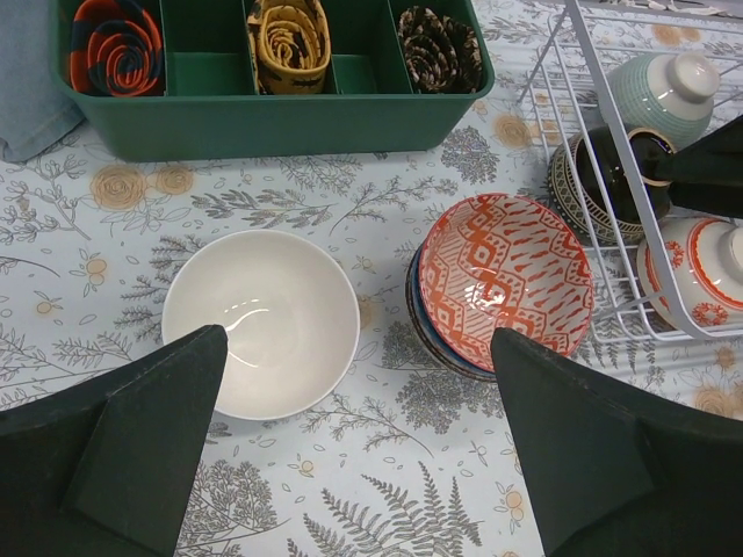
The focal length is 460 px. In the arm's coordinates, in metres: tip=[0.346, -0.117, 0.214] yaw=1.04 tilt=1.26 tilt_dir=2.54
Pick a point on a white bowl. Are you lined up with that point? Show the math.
White bowl: at (267, 284)
Where the gripper would land if lowered straight down: (306, 393)
Error right in the image ≈ -0.028 m
Error up in the image ≈ 0.077 m
Image right, in the arm's axes = (cos(yaw), sin(yaw)) = (cos(1.04), sin(1.04)) = (0.506, 0.862)
Image up, in the arm's axes = (-sin(yaw), cos(yaw)) = (-0.862, 0.506)
Move = error right · image right + error up · image up = -0.028 · (0.506, 0.862) + 0.077 · (-0.862, 0.506) = (-0.081, 0.015) m
Goal = tip + move = (0.346, -0.117) + (-0.081, 0.015) = (0.265, -0.102) m
Distance to move = √((-0.081)² + 0.015²) = 0.082 m
Lined up (within 0.02 m)? 0.082 ≥ 0.02, so no
